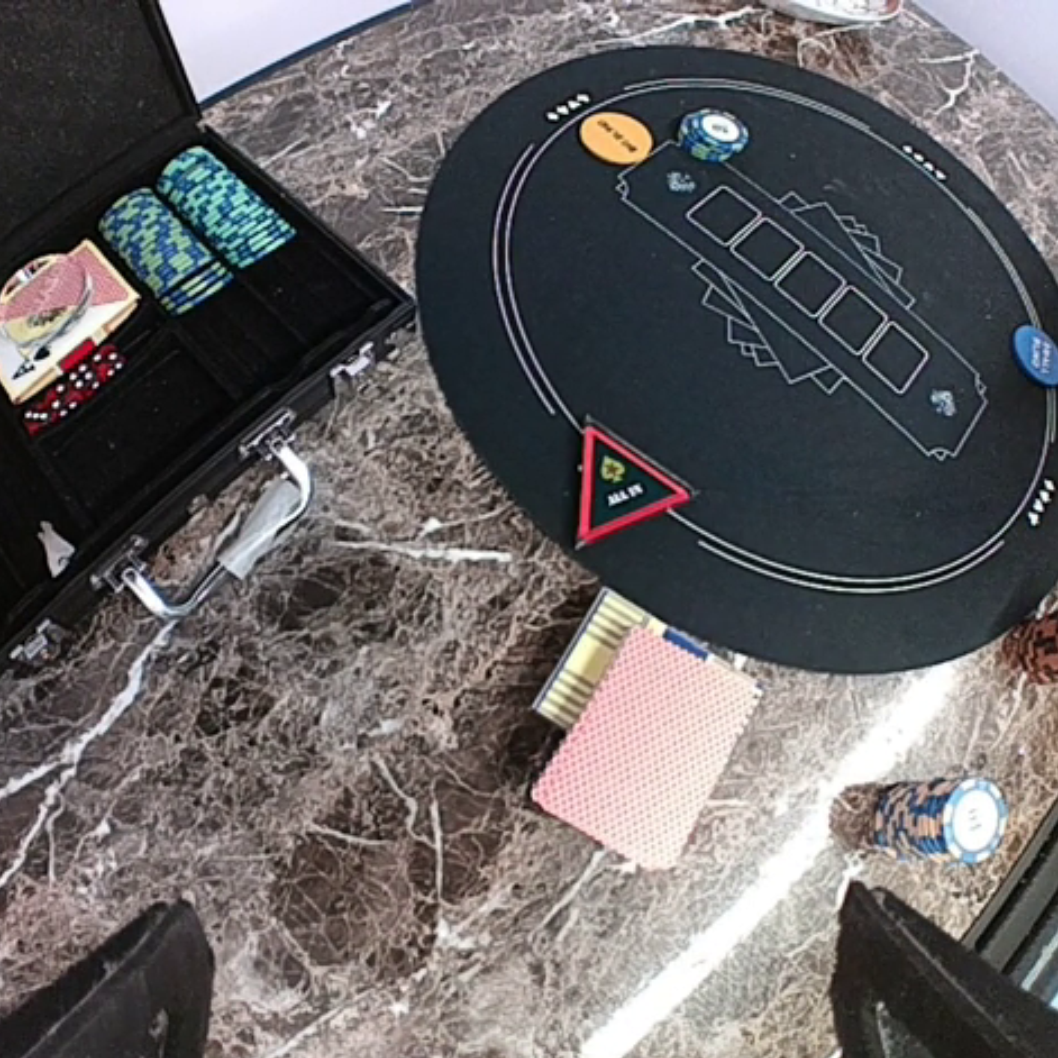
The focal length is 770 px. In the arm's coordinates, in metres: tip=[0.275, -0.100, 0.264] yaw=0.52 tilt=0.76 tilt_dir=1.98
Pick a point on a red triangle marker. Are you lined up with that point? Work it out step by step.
Red triangle marker: pixel (630, 493)
Where the gripper would land, going straight down: (464, 846)
Error right in the picture ~ 0.084 m
Error up in the picture ~ 0.169 m
Picture right, in the arm's axes = (cos(yaw), sin(yaw)) = (cos(0.52), sin(0.52)) = (0.868, 0.497)
Picture up, in the arm's axes = (-sin(yaw), cos(yaw)) = (-0.497, 0.868)
Move = error right * picture right + error up * picture up = 0.084 * (0.868, 0.497) + 0.169 * (-0.497, 0.868) = (-0.011, 0.188) m
Goal = tip + move = (0.275, -0.100) + (-0.011, 0.188) = (0.264, 0.088) m
Distance to move = sqrt((-0.011)**2 + 0.188**2) = 0.188 m
Lined up (within 0.02 m)? 0.188 >= 0.02, so no
